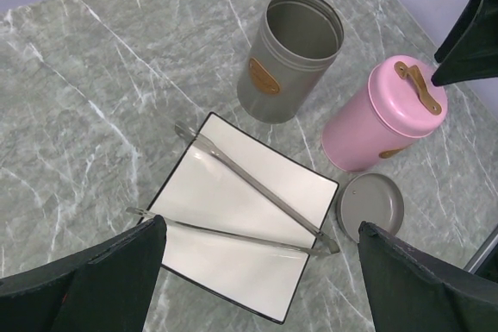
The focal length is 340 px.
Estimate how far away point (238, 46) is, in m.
0.551
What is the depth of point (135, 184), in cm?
43.6
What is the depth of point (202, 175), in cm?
45.4
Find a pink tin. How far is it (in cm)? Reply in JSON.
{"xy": [379, 125], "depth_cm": 42.1}
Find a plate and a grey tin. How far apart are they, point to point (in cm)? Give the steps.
Plate: pixel (250, 263), depth ≈ 43.7 cm
Grey tin: pixel (276, 82), depth ≈ 43.1 cm
Gap in the image plane ≈ 23.5 cm
Depth gap = 43.7 - 43.1 = 0.6 cm
Straight-line distance = √(gap in the image plane² + depth gap²) = √(23.5² + 0.6²) = 23.5 cm
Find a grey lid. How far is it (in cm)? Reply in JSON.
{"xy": [370, 204], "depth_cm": 53.0}
